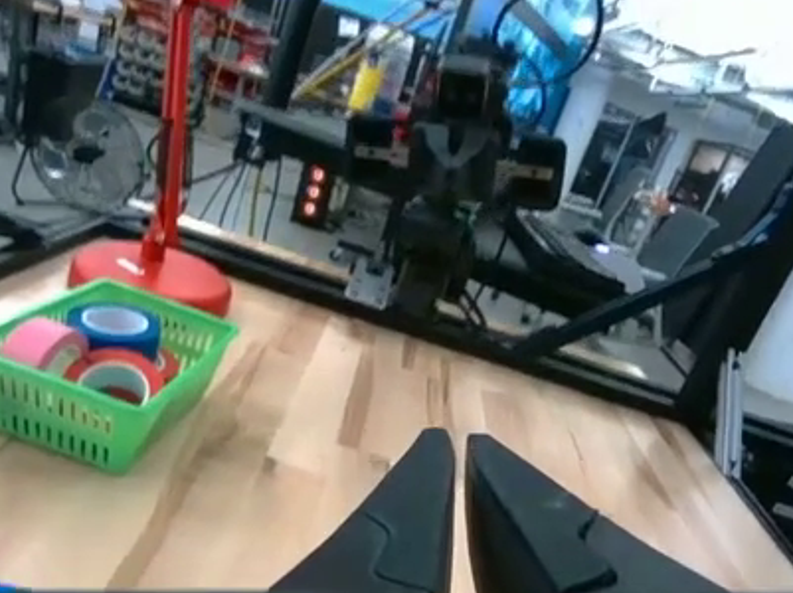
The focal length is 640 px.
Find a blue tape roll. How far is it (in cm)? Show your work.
Location: (115, 325)
Edge pixels: (69, 320), (158, 335)
Size in the image = sqrt((158 - 69)^2 + (335 - 320)^2) = 90 px
Physical size ≈ 6.1 cm
Distance from the camera = focal length * physical size / size in the image = 640 * 6.1 / 90 = 43.4 cm
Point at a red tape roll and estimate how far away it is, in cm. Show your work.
Location: (115, 372)
Edge pixels: (81, 359), (161, 388)
Size in the image = sqrt((161 - 81)^2 + (388 - 359)^2) = 85 px
Physical size ≈ 5.5 cm
Distance from the camera = focal length * physical size / size in the image = 640 * 5.5 / 85 = 41.4 cm
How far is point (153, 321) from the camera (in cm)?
46.8
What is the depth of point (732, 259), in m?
0.736
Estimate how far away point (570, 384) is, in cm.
82.6
